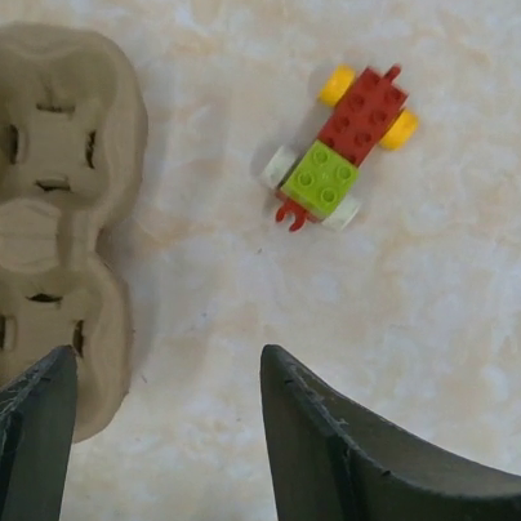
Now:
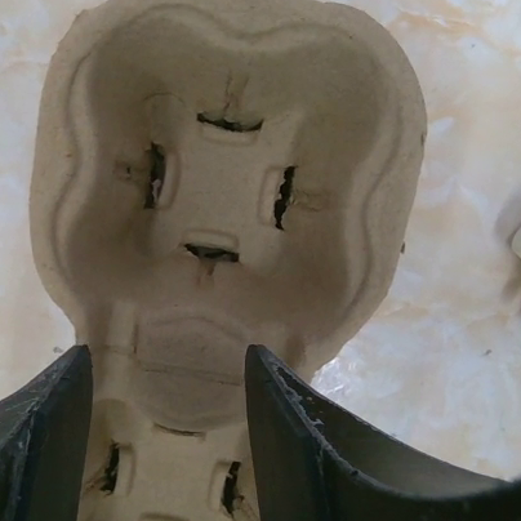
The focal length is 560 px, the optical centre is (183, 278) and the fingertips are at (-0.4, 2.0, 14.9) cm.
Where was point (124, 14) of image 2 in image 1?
out of view
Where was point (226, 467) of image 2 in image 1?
[75, 323]
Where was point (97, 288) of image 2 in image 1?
out of view
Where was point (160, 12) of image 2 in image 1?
out of view
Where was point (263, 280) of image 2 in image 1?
[81, 195]
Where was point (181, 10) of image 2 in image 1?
[3, 40]
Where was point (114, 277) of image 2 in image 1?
out of view
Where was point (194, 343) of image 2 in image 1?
[27, 220]
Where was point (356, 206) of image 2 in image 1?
[110, 135]
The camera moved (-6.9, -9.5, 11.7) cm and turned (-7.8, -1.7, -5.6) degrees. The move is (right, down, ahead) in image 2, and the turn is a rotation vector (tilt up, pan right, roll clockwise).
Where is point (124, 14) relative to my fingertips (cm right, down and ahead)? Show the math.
In image 1: out of view, so can't triangulate
Estimated depth ≈ 14.8 cm
Right of the camera = (x − centre x) × depth / focal length = (124 − 183) × 14.8 / 560 = -1.6 cm
Down from the camera = (y − centre y) × depth / focal length = (14 − 278) × 14.8 / 560 = -7.0 cm
Offset = (right, down, depth) − fingertips = (-1.6, -7.0, 14.8) − (-0.4, 2.0, 14.9) = (-1.2, -9.0, -0.1) cm
Between the fingers? no
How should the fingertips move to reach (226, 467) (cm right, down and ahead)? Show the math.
In image 1: (75, 323)
Lens distortion: small
Corrected for the turn = (75, 323) rotated by (7.8, 1.7, 5.6) degrees = (92, 237)
Shift in y = 237 − 467 = -230 px
Pixels from centre = 237 − 278 = -41 px
Depth = (focal length × move down − pixels from centre × move ahead) / shift = (560 × (-9.5) − (-41) × 11.7) / (-230) = (-5320 − (-479.7)) / (-230) = -4840.3 / (-230) = 21.0 cm
Right of the camera = (x − centre x) × depth / focal length = (226 − 183) × 21.0 / 560 = 1.6 cm
Down from the camera = (y − centre y) × depth / focal length = (467 − 278) × 21.0 / 560 = 7.1 cm
Offset = (right, down, depth) − fingertips = (1.6, 7.1, 21.0) − (-0.4, 2.0, 14.9) = (2.0, 5.1, 6.1) cm
Between the fingers? no
